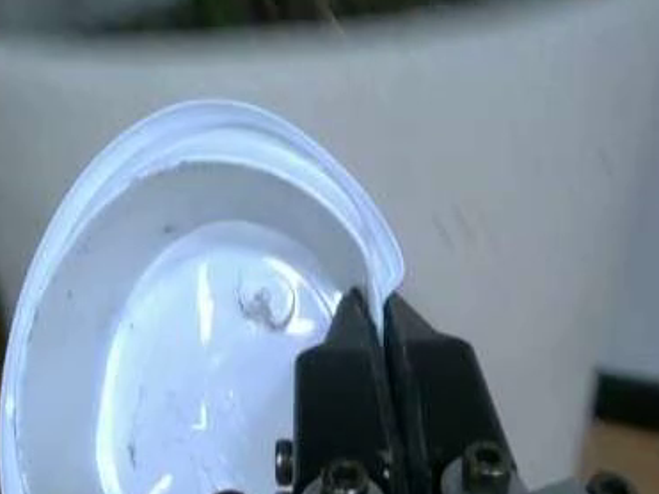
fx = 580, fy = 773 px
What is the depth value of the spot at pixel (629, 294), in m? 0.752 meters
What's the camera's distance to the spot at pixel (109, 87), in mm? 205 millimeters
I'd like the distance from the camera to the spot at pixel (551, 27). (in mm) 219 millimeters
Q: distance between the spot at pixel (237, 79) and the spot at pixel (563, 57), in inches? 5.0 inches
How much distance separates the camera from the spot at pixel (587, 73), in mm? 240 millimeters
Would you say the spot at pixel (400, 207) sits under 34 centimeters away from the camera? yep
